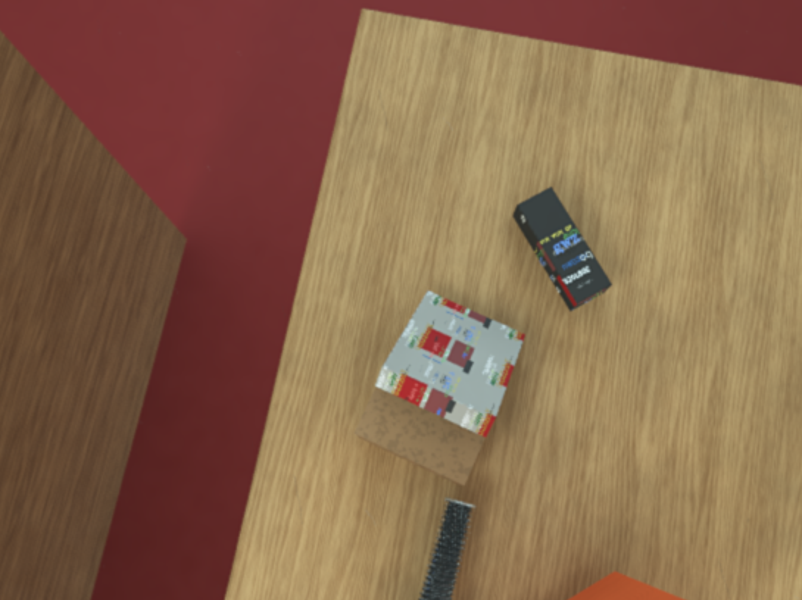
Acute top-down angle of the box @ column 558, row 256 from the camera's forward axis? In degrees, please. 26 deg.
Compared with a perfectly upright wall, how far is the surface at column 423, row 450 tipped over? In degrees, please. 90 deg.
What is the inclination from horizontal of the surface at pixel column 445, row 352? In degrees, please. 45 deg.
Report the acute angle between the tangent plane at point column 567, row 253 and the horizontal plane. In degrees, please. 0 deg.
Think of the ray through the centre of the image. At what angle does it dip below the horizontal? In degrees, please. 78 deg.
